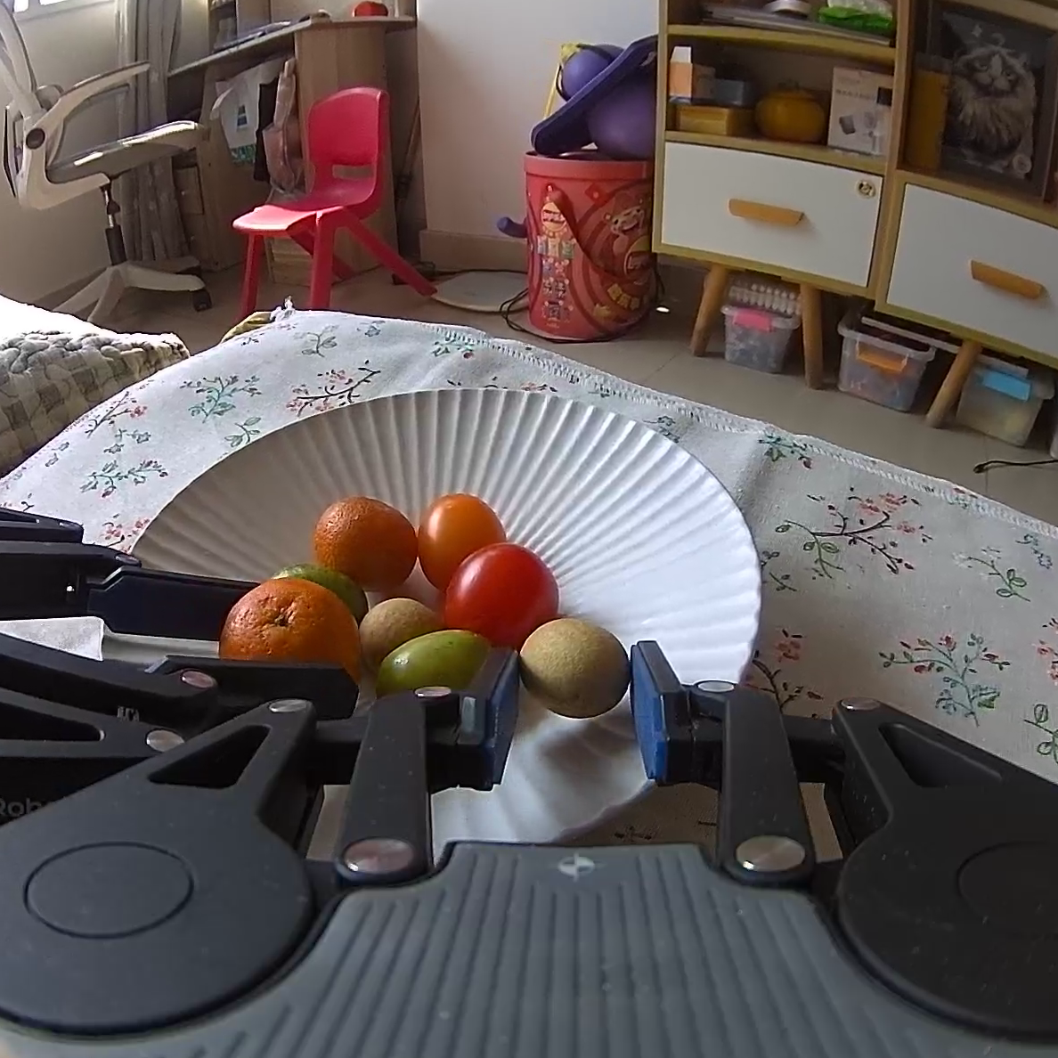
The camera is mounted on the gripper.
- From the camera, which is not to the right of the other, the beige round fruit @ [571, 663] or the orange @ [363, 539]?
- The orange.
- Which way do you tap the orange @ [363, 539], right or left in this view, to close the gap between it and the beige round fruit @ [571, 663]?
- Right.
